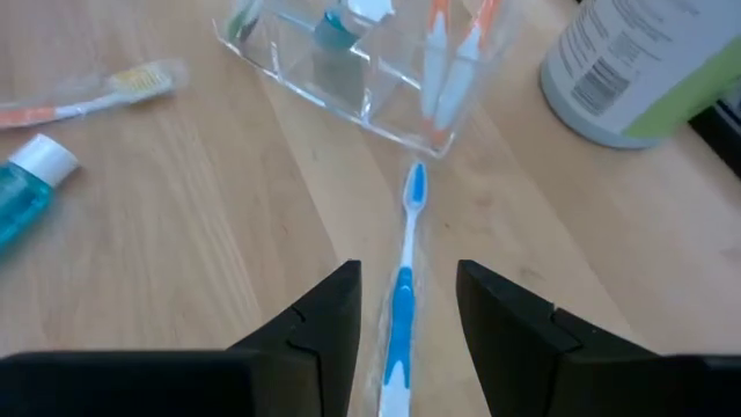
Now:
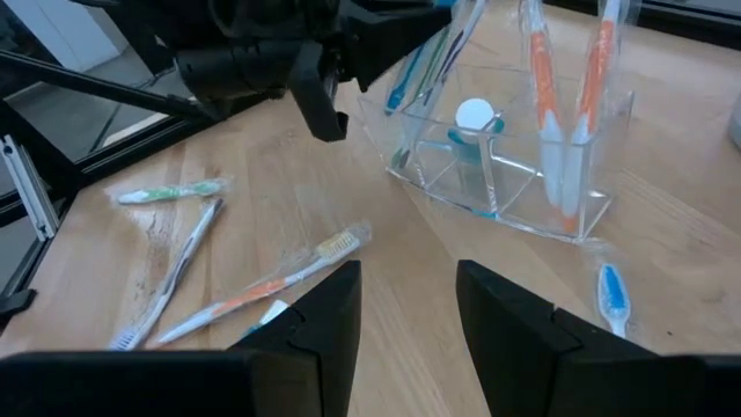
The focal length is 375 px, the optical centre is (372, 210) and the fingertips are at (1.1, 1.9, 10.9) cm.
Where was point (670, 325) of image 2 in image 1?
[448, 219]
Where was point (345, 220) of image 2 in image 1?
[156, 53]
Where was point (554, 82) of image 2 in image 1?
out of view
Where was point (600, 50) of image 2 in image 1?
out of view
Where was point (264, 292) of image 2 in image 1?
[21, 120]
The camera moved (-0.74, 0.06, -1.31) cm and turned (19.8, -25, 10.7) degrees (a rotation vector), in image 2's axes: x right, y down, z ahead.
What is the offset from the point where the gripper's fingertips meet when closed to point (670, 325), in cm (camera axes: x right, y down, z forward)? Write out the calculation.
Same point in image 1: (448, 219)
Lens distortion: small, but the shift is too small to rely on once the turn is undone
Depth by eye ≈ 18.6 cm
Right of the camera ≈ 15.0 cm
Down from the camera ≈ 5.8 cm
From the fingertips = (right, down, depth) - fingertips = (15.0, 5.8, 18.6) - (1.1, 1.9, 10.9) = (13.9, 3.9, 7.7) cm
If I closed now, would that point be between the fingertips? no
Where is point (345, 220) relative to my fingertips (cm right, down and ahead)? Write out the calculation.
Same point in image 1: (156, 53)
Lens distortion: small
Corrected for the turn = (156, 53) rotated by (-19.8, 25, -10.7) degrees = (337, 223)
Disparity in x = 337 - 345 = -8 px, too small to triangulate
Depth by eye ≈ 32.0 cm
Right of the camera = (x - centre x) × depth / focal length = (345 - 372) × 32.0 / 375 = -2.3 cm
Down from the camera = (y - centre y) × depth / focal length = (220 - 210) × 32.0 / 375 = 0.9 cm
From the fingertips = (right, down, depth) - fingertips = (-2.3, 0.9, 32.0) - (1.1, 1.9, 10.9) = (-3.4, -1.0, 21.1) cm
If I closed now, would that point be between the fingertips? no
